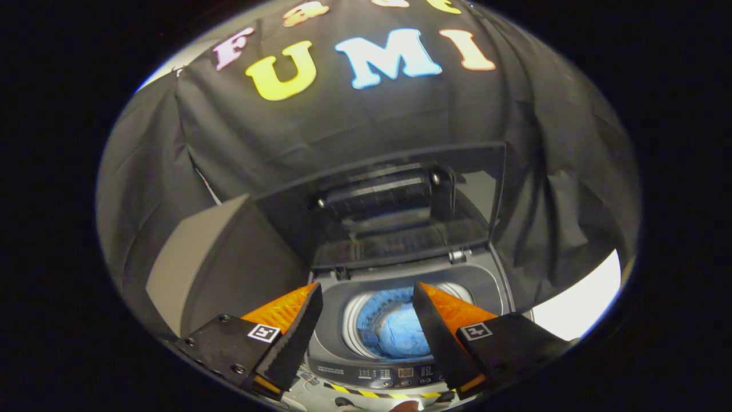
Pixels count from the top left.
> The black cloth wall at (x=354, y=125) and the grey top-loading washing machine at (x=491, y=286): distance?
~73.7 centimetres
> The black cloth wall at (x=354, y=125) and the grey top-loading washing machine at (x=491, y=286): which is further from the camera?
The black cloth wall, it's more distant.
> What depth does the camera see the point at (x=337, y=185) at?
Approximately 24.1 centimetres.
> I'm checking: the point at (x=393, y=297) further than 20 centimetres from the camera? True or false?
true
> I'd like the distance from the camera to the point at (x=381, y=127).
Roughly 66.6 centimetres from the viewpoint.
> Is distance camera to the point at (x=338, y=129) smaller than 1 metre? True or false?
true
